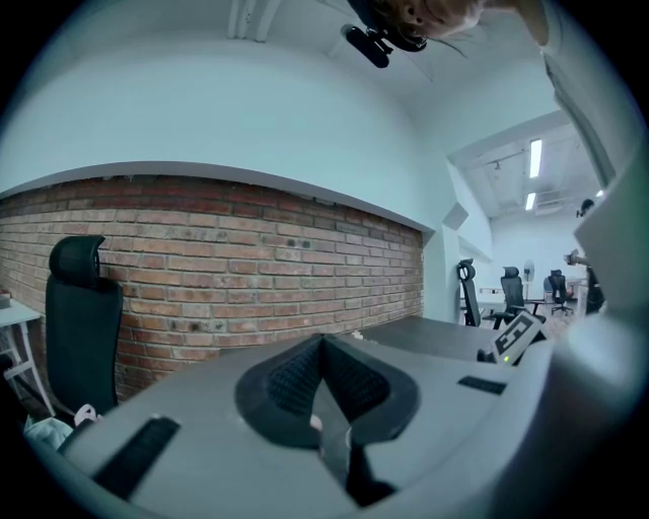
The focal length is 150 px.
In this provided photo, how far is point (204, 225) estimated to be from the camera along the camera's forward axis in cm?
49.7

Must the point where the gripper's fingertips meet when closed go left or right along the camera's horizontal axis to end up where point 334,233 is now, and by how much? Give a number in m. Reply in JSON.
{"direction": "right", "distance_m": 0.045}

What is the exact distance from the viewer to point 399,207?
0.84m

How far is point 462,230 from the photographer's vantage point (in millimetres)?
1418

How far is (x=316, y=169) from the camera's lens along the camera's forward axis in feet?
1.96

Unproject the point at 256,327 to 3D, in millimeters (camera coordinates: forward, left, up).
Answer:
(557, 272, -278)

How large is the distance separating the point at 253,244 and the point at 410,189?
41.60 inches

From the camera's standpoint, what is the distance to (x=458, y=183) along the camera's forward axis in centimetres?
100.4

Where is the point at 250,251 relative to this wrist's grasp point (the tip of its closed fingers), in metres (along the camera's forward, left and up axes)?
(0.466, 0.298, 0.082)

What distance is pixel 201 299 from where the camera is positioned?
1.552 feet

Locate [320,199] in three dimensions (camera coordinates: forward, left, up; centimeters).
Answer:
(74.5, 1.4, 30.4)

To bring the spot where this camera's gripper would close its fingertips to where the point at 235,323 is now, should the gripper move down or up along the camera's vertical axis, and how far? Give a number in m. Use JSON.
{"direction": "down", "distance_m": 0.200}

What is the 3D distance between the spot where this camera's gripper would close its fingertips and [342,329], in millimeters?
710

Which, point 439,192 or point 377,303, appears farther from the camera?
point 439,192

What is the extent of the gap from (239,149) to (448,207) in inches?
54.43

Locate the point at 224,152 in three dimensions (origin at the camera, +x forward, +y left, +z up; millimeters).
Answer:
(426, 354, 382)

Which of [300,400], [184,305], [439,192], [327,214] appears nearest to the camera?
[300,400]

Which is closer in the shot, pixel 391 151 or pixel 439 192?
pixel 391 151

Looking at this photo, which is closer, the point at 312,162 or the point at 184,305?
the point at 184,305

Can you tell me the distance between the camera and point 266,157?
498 mm

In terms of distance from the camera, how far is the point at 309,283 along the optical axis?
0.68 metres

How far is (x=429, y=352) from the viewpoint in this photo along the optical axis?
0.47m

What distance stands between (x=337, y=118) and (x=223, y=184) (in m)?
0.72

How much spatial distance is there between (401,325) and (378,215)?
0.68 m

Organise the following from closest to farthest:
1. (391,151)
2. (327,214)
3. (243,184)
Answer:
(243,184) < (327,214) < (391,151)

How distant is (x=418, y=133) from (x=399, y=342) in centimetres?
181.4

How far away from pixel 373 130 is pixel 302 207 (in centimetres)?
78.1
